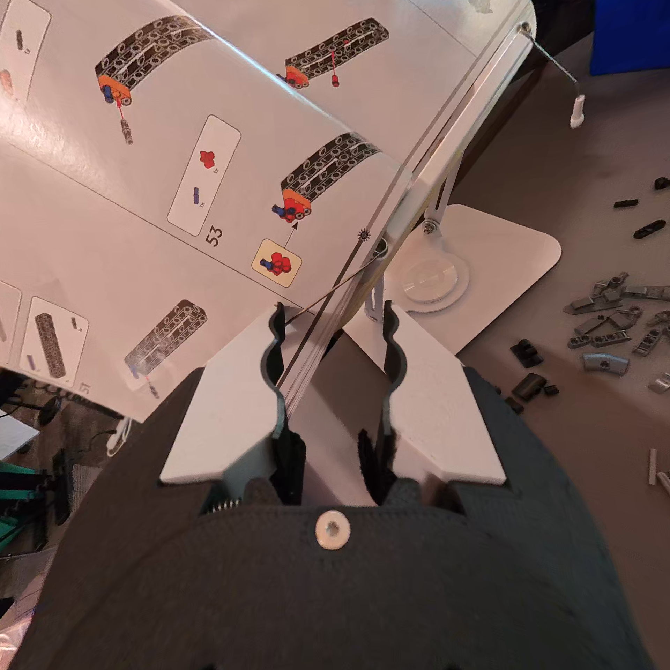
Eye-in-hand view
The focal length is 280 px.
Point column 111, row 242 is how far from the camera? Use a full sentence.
From the viewpoint of this photo, point column 111, row 242 is 13.9 centimetres away.
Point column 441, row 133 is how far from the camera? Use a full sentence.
From the viewpoint of this photo, point column 441, row 133 is 17.6 centimetres away.
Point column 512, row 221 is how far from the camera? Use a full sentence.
From the viewpoint of this photo, point column 512, row 221 is 33.0 centimetres away.
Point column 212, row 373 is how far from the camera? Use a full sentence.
From the viewpoint of this photo, point column 212, row 373 is 8.9 centimetres away.
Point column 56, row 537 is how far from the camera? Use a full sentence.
From the viewpoint of this photo, point column 56, row 537 is 159.8 centimetres away.
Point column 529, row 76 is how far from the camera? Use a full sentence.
From the viewpoint of this photo, point column 529, row 76 is 43.2 centimetres away.
